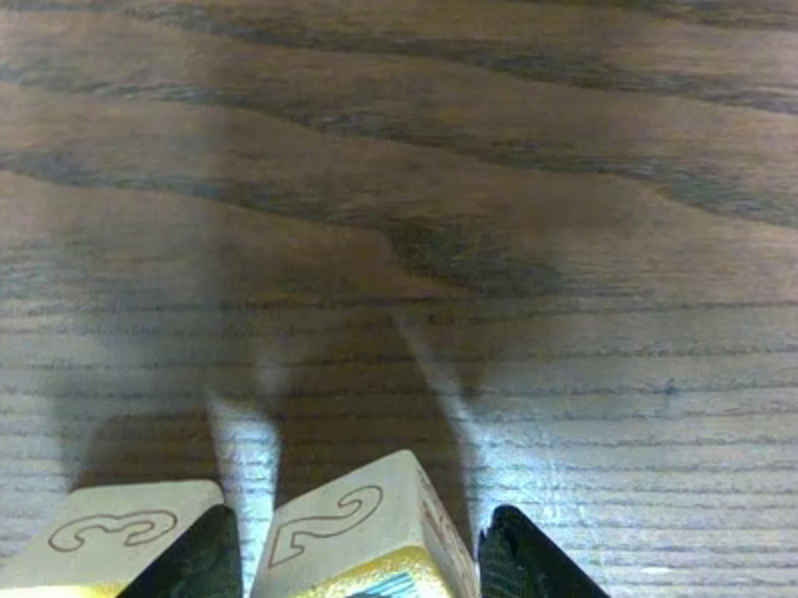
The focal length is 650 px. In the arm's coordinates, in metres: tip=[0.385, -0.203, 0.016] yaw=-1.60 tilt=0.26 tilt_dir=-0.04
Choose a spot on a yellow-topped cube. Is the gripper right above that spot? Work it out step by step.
Yellow-topped cube: at (351, 531)
Spot straight below the gripper: (349, 545)
Offset right in the picture ≈ 0.001 m
Offset up in the picture ≈ 0.001 m
Picture right, in the arm's axes = (cos(yaw), sin(yaw)) = (cos(-1.60), sin(-1.60)) = (-0.029, -1.000)
Picture up, in the arm's axes = (-sin(yaw), cos(yaw)) = (1.000, -0.029)
Move = offset right × picture right + offset up × picture up = 0.001 × (-0.029, -1.000) + 0.001 × (1.000, -0.029) = (0.001, -0.001) m
Target = tip + move = (0.385, -0.203) + (0.001, -0.001) = (0.386, -0.204) m
Length of the move = √(0.001² + (-0.001)²) = 0.001 m
Lined up (within 0.02 m)? 0.001 < 0.02, so yes
